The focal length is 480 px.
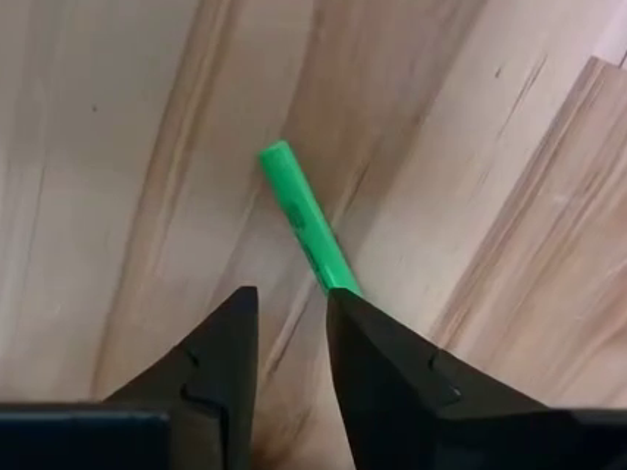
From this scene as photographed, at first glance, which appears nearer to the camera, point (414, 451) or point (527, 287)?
point (414, 451)

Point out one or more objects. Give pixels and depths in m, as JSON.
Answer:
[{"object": "green pen", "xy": [307, 218], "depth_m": 0.137}]

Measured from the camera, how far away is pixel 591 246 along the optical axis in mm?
152

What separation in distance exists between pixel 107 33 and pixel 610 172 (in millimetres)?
144

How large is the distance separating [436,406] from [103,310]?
0.119m

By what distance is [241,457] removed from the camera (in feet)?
0.269

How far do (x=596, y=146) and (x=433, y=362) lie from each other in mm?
101

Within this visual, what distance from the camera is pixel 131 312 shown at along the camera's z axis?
0.148m

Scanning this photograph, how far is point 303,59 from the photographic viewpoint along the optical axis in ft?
0.411

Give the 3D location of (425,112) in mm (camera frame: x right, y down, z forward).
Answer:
(30, -33, 133)

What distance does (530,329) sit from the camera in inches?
6.36

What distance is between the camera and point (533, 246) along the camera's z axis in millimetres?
151

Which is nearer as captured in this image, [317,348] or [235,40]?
[235,40]

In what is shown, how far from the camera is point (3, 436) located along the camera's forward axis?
0.032 metres

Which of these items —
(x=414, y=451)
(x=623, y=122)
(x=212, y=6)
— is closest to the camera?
(x=414, y=451)

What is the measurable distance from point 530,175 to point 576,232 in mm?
24

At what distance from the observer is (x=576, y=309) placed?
16.0 cm

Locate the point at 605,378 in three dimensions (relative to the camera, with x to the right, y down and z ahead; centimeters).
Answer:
(9.7, 4.8, 17.1)
